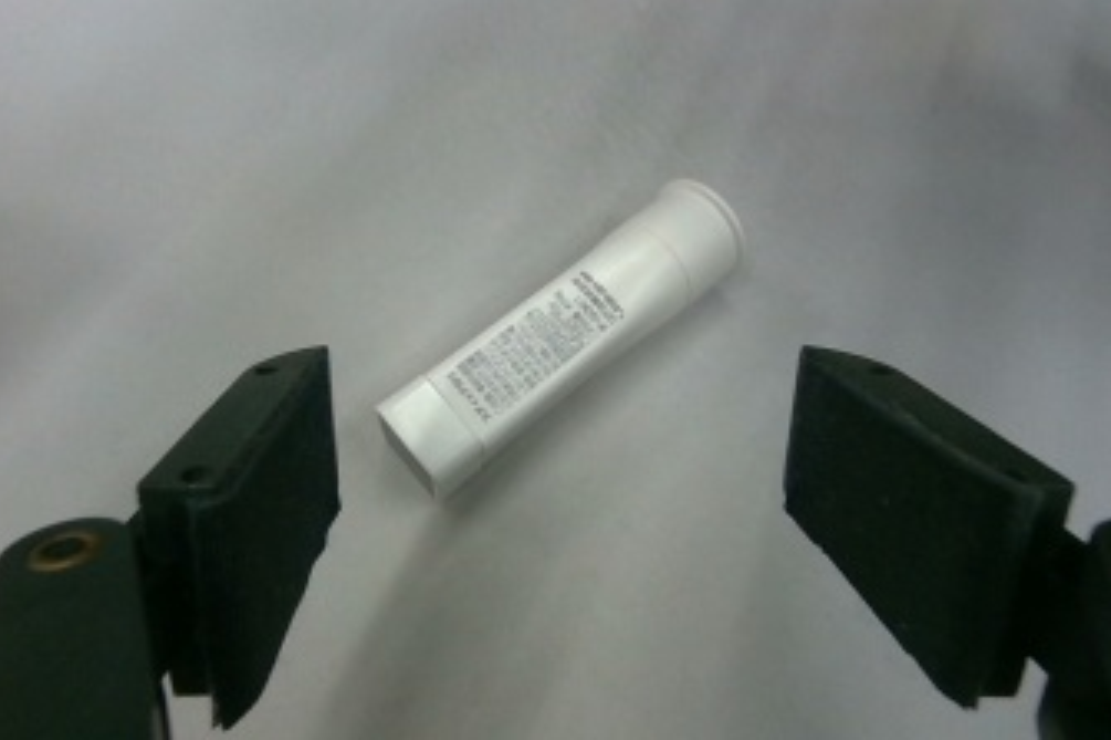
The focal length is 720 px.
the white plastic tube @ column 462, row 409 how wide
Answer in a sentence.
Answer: The true width of the white plastic tube @ column 462, row 409 is 21 millimetres.
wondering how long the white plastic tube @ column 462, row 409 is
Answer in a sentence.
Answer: Tip to tip, the white plastic tube @ column 462, row 409 measures about 92 millimetres.
